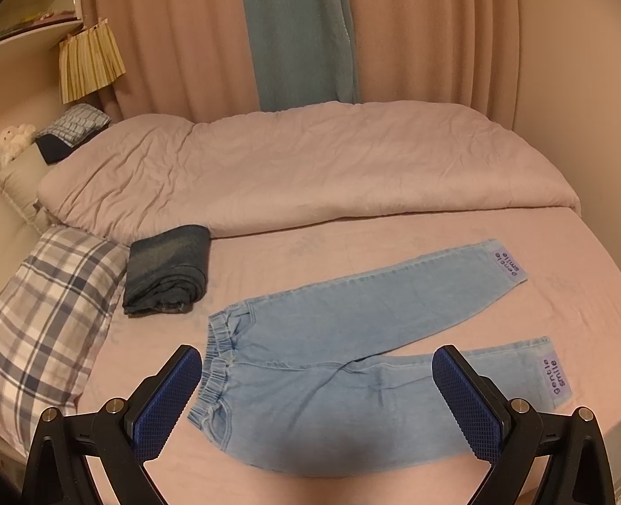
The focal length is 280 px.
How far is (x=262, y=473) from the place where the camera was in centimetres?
31.4

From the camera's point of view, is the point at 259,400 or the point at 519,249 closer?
the point at 259,400

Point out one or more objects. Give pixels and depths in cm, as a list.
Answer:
- pants (356, 362): 42.8 cm
- bed (364, 237): 64.8 cm

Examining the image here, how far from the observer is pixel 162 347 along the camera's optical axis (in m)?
0.493

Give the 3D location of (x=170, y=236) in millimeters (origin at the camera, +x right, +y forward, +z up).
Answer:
(-338, 618, 42)

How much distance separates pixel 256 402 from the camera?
1.271ft

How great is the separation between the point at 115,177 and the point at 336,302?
2.649 feet

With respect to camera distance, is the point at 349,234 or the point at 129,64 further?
the point at 129,64

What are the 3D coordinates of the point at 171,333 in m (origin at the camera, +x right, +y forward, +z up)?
(-0.293, 0.518, -0.164)

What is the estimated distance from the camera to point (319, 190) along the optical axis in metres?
0.672

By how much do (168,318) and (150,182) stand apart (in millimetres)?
520

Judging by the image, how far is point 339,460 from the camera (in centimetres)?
31.7

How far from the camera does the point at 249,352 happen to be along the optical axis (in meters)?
0.462

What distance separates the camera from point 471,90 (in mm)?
1079

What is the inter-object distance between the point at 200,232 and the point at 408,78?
1.129m

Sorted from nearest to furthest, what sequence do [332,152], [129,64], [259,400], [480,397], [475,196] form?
1. [480,397]
2. [259,400]
3. [475,196]
4. [332,152]
5. [129,64]

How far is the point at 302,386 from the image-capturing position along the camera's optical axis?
406 mm

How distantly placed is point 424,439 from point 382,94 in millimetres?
1303
